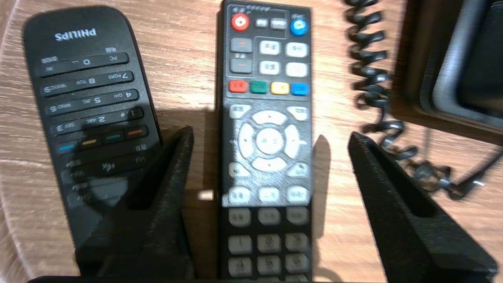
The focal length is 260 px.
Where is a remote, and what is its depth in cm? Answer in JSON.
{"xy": [266, 164], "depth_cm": 11.9}
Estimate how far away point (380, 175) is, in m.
0.077
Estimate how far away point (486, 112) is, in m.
0.136
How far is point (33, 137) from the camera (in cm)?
12.5
